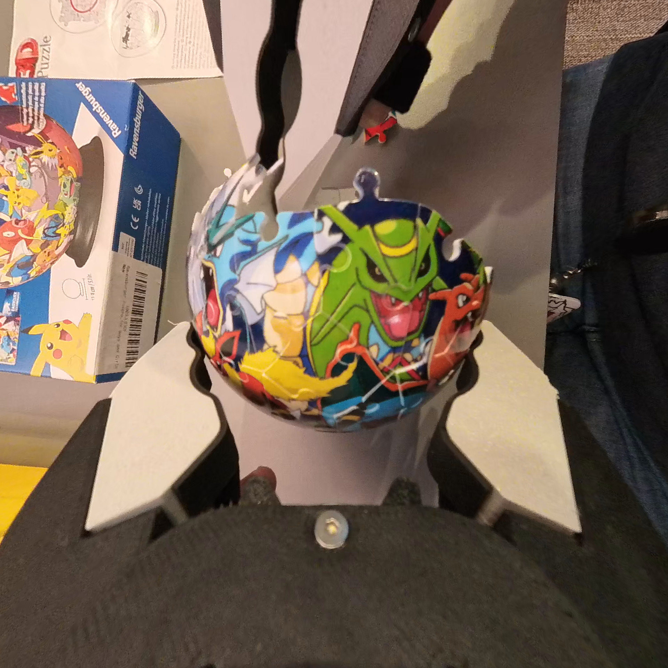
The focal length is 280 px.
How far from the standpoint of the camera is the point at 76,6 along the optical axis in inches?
9.40

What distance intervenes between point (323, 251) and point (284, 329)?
2.2 centimetres

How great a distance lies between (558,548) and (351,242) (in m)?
0.07

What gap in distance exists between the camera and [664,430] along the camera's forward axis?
16.7 cm

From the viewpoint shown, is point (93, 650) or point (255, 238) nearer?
point (93, 650)

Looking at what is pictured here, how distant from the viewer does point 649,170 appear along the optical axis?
5.98 inches

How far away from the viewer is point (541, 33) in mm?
194

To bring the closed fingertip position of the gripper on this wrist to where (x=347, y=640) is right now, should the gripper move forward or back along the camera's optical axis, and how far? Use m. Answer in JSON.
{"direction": "back", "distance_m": 0.105}

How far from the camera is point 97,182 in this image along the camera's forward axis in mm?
176

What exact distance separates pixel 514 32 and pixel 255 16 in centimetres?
20.4

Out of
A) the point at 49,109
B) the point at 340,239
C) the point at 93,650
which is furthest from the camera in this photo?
the point at 49,109

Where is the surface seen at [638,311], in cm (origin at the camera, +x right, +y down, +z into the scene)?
(18.2, -1.3, 16.7)

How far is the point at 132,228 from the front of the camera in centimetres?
18.7

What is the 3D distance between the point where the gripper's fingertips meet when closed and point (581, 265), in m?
0.20

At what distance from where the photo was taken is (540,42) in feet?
0.64

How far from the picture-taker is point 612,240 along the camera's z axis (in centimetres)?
17.9

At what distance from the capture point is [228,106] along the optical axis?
0.22m

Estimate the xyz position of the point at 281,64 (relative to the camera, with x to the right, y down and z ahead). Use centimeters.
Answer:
(-2.3, -11.5, 12.0)

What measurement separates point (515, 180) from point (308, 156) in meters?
0.15

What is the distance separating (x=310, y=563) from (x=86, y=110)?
271 mm

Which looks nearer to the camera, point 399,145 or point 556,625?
point 556,625

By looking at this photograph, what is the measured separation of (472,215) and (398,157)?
6.8 cm

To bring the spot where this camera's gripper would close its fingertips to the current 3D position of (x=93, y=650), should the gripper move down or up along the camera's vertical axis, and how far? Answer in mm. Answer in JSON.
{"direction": "down", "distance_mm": 52}

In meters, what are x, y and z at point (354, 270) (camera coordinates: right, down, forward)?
(0.005, -0.014, 0.064)

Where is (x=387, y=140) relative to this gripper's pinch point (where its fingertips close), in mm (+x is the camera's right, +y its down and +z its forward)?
(38, -130, 61)

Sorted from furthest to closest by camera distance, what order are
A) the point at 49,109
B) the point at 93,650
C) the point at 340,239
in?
the point at 49,109 > the point at 340,239 > the point at 93,650

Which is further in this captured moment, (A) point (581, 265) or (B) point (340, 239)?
(A) point (581, 265)
